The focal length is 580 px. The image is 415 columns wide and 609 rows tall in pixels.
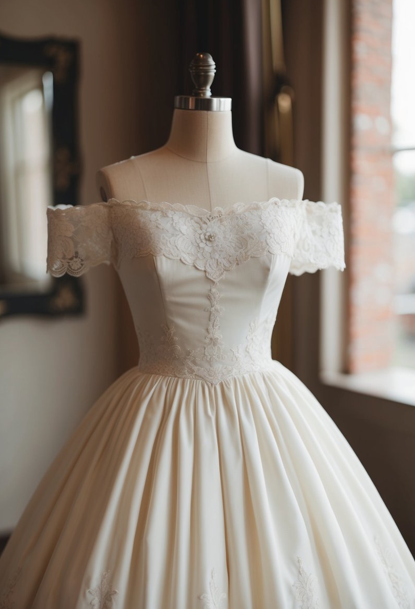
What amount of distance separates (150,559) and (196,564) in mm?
93

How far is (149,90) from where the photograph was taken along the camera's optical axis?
2.83 metres

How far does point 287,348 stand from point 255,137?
0.83m

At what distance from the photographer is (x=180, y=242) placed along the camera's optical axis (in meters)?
1.37

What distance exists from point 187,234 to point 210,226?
6 cm

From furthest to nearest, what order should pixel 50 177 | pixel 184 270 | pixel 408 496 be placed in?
pixel 50 177 → pixel 408 496 → pixel 184 270

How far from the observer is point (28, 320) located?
2.68 metres

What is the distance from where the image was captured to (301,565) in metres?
1.20

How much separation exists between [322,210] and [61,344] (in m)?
1.60

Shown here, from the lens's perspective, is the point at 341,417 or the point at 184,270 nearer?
the point at 184,270

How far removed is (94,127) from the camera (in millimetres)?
2743

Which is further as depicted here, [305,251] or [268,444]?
[305,251]

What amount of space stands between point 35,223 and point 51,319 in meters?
0.45

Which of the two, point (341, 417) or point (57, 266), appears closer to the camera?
point (57, 266)

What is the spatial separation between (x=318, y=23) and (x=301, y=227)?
99cm

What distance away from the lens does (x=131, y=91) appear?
280cm

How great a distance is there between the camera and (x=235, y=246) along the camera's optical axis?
1.38m

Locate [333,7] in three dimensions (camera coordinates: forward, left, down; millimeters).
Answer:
(2114, -458, -1074)

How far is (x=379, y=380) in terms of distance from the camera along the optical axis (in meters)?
2.22

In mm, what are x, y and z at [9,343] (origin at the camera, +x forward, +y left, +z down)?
(2646, 901, 175)

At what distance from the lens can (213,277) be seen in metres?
1.37

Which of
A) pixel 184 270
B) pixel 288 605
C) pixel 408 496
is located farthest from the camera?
pixel 408 496

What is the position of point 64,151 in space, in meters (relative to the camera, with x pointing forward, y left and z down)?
(2.65, 0.65, -0.69)
